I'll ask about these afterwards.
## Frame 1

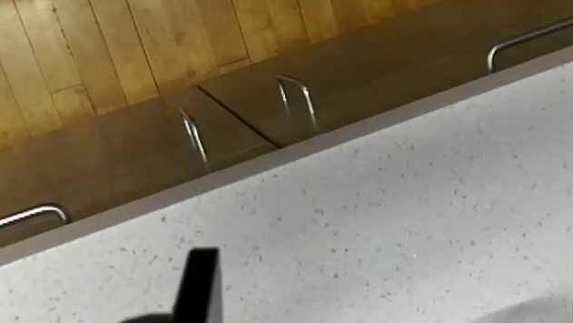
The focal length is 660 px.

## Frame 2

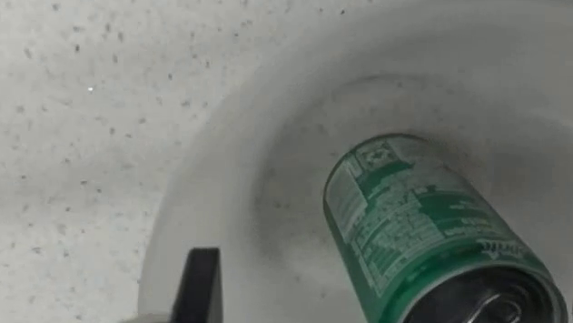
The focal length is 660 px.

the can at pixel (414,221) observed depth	21 cm
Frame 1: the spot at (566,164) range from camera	40 cm
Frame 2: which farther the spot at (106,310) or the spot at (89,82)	The spot at (106,310)
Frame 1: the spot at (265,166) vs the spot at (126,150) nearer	The spot at (265,166)
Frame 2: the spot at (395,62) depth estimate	27 cm
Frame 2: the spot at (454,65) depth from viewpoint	27 cm
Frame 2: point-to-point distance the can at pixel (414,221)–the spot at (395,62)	8 cm
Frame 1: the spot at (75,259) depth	34 cm
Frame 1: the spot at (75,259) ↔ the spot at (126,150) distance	38 cm
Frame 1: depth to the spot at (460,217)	39 cm
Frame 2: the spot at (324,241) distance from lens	30 cm
